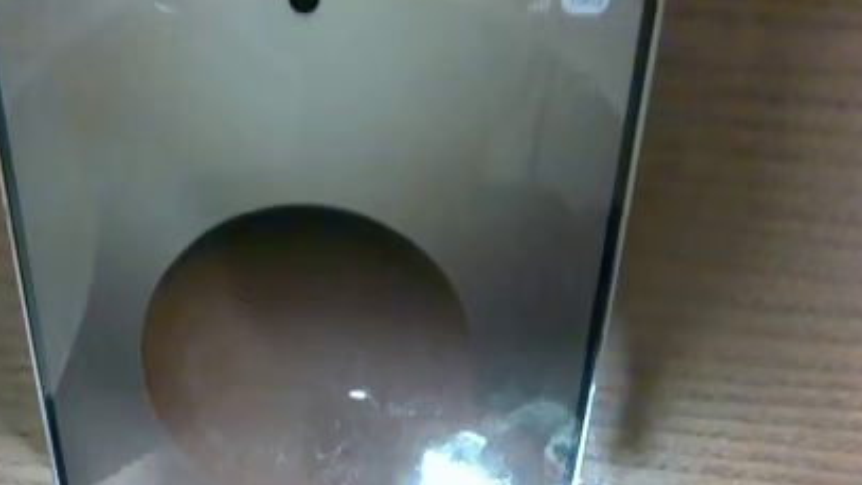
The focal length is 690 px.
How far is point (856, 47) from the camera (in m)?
0.084
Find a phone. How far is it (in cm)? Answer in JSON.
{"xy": [316, 134], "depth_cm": 8.6}
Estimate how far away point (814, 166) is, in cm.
9.0
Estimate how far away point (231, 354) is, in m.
0.098
